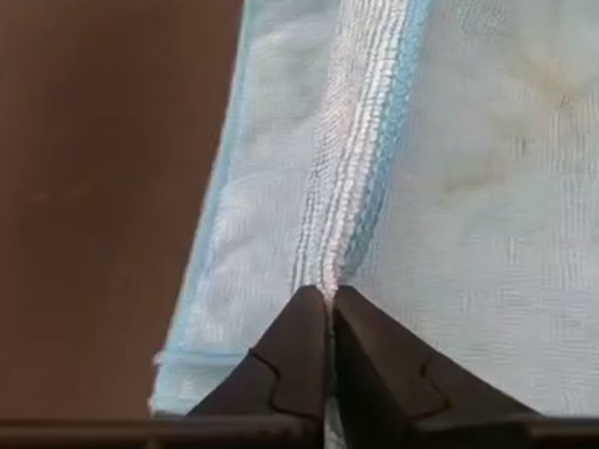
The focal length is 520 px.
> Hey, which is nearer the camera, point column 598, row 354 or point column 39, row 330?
Point column 598, row 354.
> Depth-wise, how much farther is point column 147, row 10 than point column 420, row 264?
About 6.0cm.
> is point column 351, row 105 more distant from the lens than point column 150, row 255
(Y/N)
N.
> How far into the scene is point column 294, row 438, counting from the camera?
About 3.5cm.
